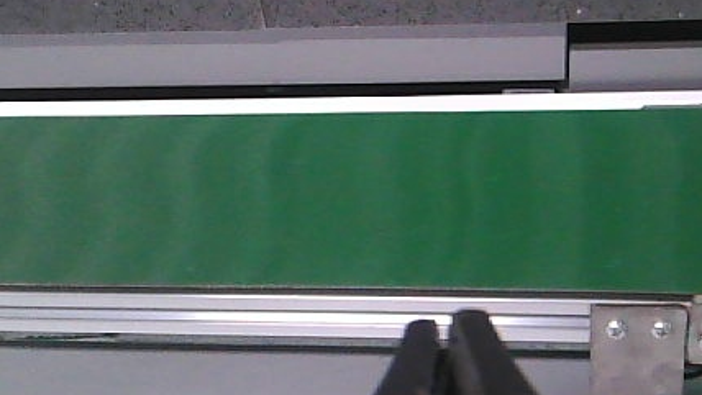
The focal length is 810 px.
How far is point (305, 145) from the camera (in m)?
0.403
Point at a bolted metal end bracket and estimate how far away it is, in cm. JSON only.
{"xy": [635, 338], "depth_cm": 29.0}
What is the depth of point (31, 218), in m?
0.357
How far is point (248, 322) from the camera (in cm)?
30.8
